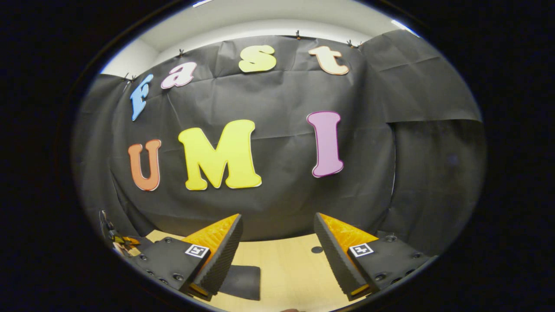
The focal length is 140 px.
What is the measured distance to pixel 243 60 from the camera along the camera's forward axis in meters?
0.596

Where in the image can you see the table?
(281,273)

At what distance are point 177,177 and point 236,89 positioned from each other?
618 mm

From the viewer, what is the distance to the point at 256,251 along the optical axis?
1.880 ft

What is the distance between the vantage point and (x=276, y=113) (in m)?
0.620

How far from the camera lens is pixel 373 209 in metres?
0.678

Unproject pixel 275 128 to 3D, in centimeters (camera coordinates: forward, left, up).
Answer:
(62.4, 1.5, 16.3)

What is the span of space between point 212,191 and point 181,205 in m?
0.263

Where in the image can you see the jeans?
(243, 282)

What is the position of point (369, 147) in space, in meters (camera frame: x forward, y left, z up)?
(0.649, -0.505, 0.074)

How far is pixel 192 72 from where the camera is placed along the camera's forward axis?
0.571 m

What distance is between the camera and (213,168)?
615 mm

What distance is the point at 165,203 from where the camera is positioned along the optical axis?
0.620 metres

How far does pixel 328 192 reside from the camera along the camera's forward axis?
667 millimetres

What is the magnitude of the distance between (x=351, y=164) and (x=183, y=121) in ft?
3.068

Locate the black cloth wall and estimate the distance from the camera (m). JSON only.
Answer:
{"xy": [277, 208], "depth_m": 0.653}

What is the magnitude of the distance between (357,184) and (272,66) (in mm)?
880
